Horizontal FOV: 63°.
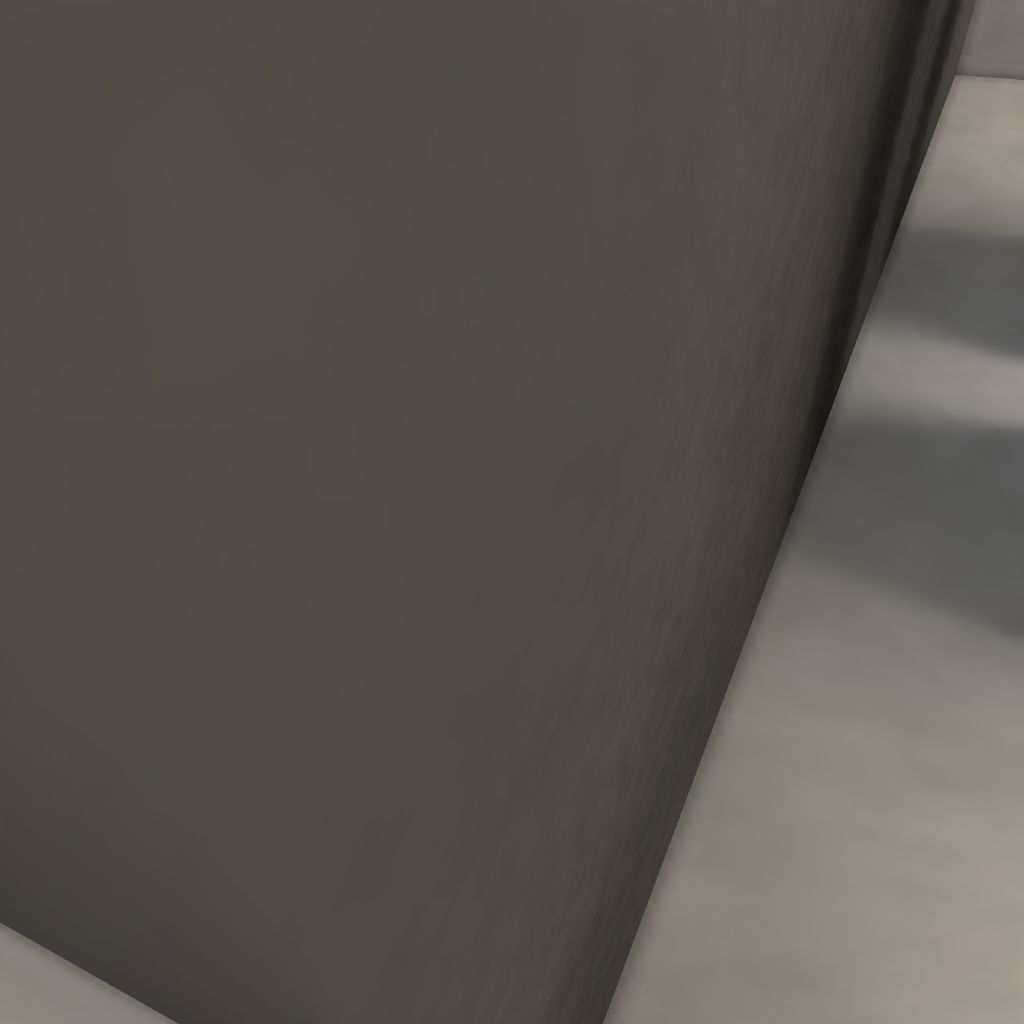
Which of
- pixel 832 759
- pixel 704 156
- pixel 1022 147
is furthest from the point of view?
pixel 1022 147

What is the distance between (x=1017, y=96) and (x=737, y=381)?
4.121 meters

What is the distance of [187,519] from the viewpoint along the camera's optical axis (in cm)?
22.4

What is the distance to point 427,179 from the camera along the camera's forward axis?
0.923 ft

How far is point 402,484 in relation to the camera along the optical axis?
323 millimetres

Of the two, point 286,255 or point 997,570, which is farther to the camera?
point 997,570

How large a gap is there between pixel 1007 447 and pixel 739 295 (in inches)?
79.93

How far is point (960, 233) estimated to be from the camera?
320.8 centimetres

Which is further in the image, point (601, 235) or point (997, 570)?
point (997, 570)

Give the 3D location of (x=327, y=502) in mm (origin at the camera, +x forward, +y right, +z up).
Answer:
(281, -62, 3)

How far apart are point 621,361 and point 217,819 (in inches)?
14.35

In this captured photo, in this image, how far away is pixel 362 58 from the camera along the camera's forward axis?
9.29 inches

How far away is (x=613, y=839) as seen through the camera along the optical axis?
1.048m

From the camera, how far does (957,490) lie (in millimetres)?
2338

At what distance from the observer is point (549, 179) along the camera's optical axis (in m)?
0.365

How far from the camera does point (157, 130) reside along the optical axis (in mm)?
183

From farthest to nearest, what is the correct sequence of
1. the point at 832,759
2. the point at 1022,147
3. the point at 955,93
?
the point at 955,93 → the point at 1022,147 → the point at 832,759

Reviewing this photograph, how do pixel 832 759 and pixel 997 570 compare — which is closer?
pixel 832 759

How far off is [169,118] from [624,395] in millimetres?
402

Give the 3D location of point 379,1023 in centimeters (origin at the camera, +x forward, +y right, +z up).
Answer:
(46.7, -7.5, -28.8)

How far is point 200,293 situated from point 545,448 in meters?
0.264

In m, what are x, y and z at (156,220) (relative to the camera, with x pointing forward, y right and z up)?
(0.189, -0.081, 0.066)

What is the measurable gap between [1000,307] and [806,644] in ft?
5.370
